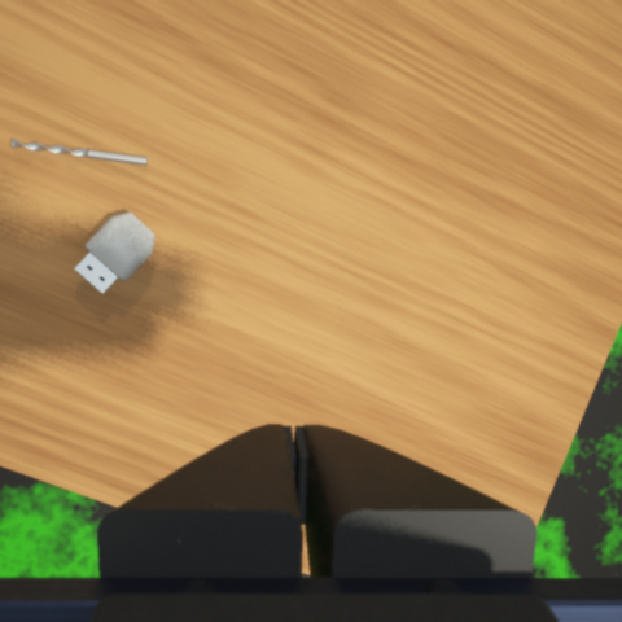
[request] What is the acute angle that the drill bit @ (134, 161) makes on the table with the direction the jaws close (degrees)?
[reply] around 5°
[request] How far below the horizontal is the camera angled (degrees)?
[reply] around 75°
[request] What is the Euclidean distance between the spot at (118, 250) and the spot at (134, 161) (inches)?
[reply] around 1.4 inches
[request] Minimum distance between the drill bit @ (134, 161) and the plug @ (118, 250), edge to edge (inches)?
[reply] around 0.8 inches
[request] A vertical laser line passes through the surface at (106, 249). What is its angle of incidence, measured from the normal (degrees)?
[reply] around 0°
